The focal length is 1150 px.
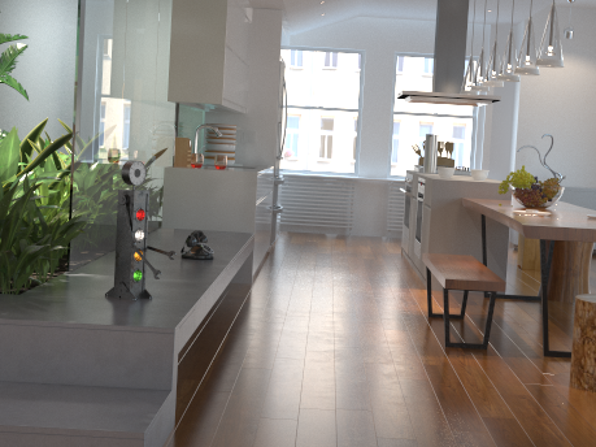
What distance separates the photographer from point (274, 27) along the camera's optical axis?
10.7 meters

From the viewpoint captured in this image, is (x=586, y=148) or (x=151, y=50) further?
(x=586, y=148)

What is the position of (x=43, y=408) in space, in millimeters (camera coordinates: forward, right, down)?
(3703, -809, 589)

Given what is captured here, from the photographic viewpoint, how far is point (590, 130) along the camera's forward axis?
12758mm

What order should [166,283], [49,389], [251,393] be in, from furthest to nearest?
[166,283] → [251,393] → [49,389]

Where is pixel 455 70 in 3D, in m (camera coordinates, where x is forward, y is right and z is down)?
(10.66, 1.46, -1.42)

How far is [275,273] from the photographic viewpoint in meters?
9.13

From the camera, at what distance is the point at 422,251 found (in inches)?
356

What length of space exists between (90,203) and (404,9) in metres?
7.14

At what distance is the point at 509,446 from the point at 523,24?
30.5 feet

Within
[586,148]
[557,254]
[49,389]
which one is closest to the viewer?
[49,389]

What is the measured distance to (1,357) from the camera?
4.07m

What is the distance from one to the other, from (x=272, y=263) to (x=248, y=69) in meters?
1.94

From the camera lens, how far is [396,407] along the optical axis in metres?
4.64

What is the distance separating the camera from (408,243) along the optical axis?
10536 mm

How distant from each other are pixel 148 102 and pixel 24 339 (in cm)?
367

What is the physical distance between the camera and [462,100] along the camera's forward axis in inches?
411

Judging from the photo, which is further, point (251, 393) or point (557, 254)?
point (557, 254)

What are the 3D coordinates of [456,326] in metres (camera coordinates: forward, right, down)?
(6.86, 0.95, 0.62)

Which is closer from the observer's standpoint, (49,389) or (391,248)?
(49,389)

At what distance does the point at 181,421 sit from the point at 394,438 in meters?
0.78

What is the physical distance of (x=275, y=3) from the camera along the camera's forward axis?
1027cm

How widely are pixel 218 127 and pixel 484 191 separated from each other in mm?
2643
